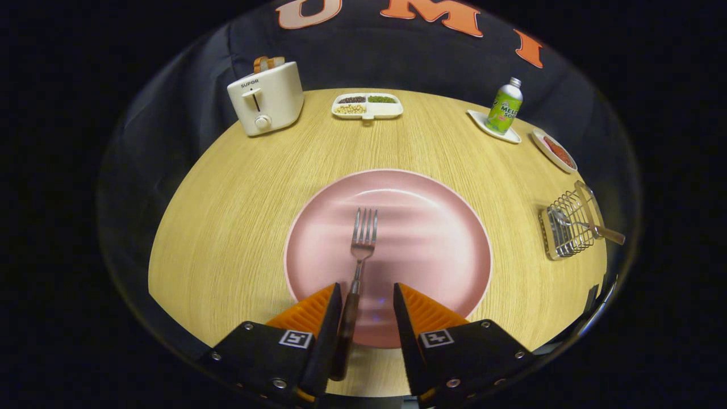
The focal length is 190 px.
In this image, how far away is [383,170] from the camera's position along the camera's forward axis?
0.22 meters

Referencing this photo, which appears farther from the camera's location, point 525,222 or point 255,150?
point 255,150

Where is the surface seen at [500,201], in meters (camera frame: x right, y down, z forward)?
(0.208, -0.019, 0.238)

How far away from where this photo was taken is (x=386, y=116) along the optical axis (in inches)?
13.46

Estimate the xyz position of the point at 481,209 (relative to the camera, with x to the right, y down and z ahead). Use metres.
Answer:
(0.161, -0.003, 0.231)

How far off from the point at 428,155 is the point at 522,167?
22.8 cm

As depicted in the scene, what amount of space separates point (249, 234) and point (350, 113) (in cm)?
32.0

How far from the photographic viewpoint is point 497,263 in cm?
18.6

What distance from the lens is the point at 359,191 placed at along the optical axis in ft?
0.73

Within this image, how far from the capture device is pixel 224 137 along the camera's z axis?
34.7 centimetres

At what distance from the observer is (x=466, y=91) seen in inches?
18.90

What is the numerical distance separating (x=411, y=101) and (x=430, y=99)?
0.09 m

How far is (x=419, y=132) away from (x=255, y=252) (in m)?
0.36

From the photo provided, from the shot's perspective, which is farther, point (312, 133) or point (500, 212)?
point (312, 133)

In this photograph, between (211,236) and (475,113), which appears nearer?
(211,236)

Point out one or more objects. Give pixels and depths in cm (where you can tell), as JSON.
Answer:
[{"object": "green bottle", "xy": [504, 107], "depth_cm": 27.2}, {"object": "white toaster", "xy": [267, 98], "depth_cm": 24.8}, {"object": "spoon", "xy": [590, 228]}, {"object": "wooden table", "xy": [226, 216], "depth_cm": 22.2}, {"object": "metal fork", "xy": [361, 243], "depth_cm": 19.5}, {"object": "wire cutlery holder", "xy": [568, 228]}]

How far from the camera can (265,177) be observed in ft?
0.85

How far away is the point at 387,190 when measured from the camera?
0.23m
